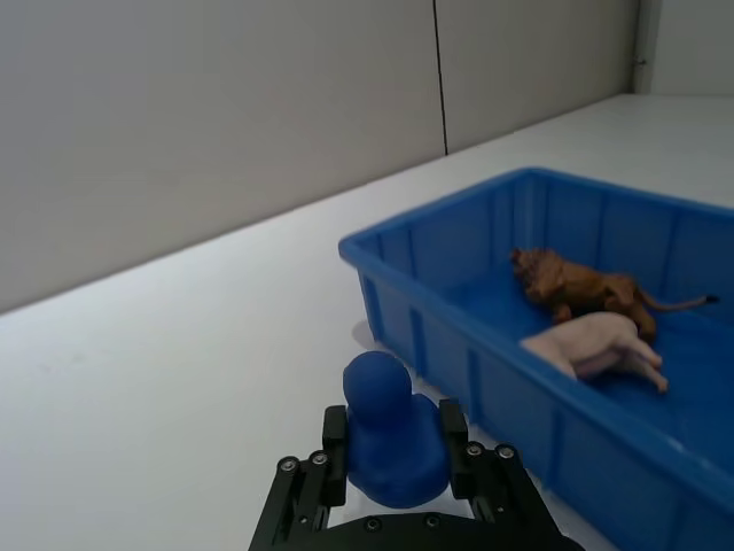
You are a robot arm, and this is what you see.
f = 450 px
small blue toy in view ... YES.
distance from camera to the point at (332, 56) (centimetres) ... 52
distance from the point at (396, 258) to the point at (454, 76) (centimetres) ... 43
